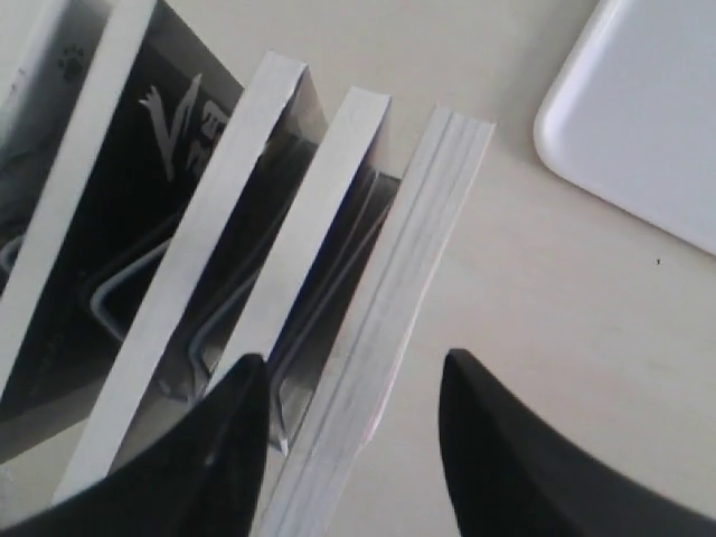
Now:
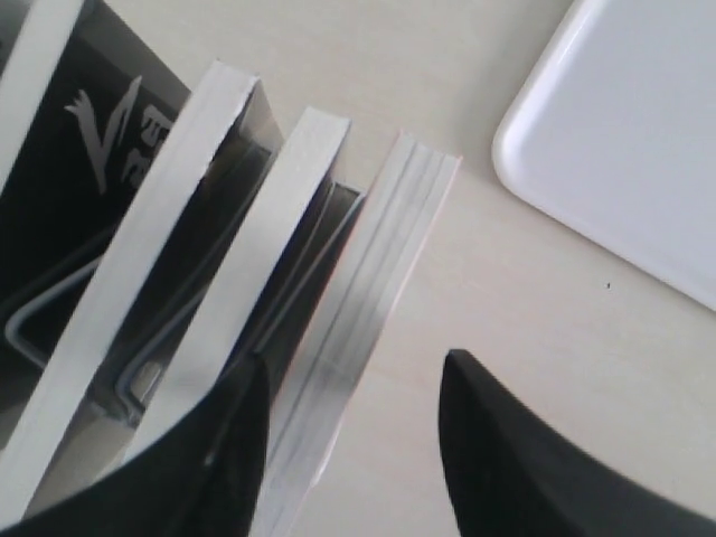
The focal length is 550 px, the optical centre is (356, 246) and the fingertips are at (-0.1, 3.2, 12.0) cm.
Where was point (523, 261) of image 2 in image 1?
[568, 241]
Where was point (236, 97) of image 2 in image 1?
[288, 82]
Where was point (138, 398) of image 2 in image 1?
[207, 368]
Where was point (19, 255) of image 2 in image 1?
[102, 235]
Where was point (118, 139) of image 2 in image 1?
[182, 131]
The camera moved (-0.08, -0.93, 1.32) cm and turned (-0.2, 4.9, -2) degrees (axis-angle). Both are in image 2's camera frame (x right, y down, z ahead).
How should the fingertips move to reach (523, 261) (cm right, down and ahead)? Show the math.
Match in image 1: (568, 241)
Lens distortion: small
Without the rotation = (568, 241) rotated by (0.2, -4.9, 2) degrees = (516, 246)
Parallax in y = 246 - 261 = -15 px
Pixels from centre = 246 - 246 = 0 px
Depth = (focal length * move down - pixels from centre * move ahead) / parallax = (550 * (-0.93) - 0 * 1.32) / (-15) = (-511.5 - 0) / (-15) = -511.5 / (-15) = 34.1 cm
Right of the camera = (x - centre x) * depth / focal length = (523 - 356) * 34.1 / 550 = 10.4 cm
Down from the camera = (y - centre y) * depth / focal length = (261 - 246) * 34.1 / 550 = 0.9 cm
Offset = (right, down, depth) - fingertips = (10.4, 0.9, 34.1) - (-0.1, 3.2, 12.0) = (10.5, -2.3, 22.1) cm
Between the fingers? no
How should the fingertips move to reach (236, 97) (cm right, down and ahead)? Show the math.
Match in image 1: (288, 82)
Lens distortion: small
Without the rotation = (288, 82) rotated by (0.2, -4.9, 2) degrees = (245, 74)
Parallax in y = 74 - 97 = -23 px
Pixels from centre = 74 - 246 = -172 px
Depth = (focal length * move down - pixels from centre * move ahead) / parallax = (550 * (-0.93) - (-172) * 1.32) / (-23) = (-511.5 - (-227.04)) / (-23) = -284.46 / (-23) = 12.4 cm
Right of the camera = (x - centre x) * depth / focal length = (236 - 356) * 12.4 / 550 = -2.7 cm
Down from the camera = (y - centre y) * depth / focal length = (97 - 246) * 12.4 / 550 = -3.4 cm
Offset = (right, down, depth) - fingertips = (-2.7, -3.4, 12.4) - (-0.1, 3.2, 12.0) = (-2.6, -6.6, 0.4) cm
Between the fingers? no
